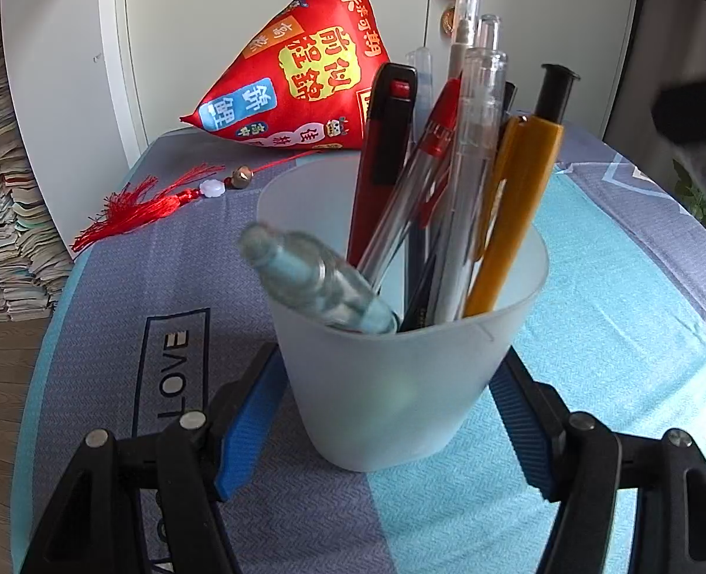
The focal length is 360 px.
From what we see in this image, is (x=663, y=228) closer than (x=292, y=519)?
No

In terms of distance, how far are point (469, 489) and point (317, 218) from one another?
11.7 centimetres

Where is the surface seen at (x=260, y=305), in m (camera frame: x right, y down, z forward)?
(-0.050, 0.010, 0.188)

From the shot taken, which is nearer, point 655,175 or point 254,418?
point 254,418

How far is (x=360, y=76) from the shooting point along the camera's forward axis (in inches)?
9.87

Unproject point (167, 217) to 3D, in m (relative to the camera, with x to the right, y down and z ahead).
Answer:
(-0.142, -0.049, 0.244)

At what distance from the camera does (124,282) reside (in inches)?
7.73

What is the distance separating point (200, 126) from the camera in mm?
230

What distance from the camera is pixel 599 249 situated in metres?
0.222

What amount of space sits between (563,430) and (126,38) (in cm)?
70.1

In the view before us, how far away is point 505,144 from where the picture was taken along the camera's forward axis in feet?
0.230

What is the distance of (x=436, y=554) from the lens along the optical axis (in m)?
0.102

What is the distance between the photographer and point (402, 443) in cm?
10.7

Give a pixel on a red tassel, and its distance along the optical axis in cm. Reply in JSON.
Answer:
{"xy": [139, 207], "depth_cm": 24.3}

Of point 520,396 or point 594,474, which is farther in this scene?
point 520,396

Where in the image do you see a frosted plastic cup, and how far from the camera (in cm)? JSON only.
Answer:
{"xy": [390, 389], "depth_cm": 7.7}

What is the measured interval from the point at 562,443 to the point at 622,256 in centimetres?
22.2

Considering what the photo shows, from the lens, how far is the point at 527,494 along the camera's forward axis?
0.376 feet

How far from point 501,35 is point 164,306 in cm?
70.0

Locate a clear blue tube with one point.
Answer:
(314, 278)

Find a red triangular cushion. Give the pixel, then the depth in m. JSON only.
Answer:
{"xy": [296, 71], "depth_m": 0.229}
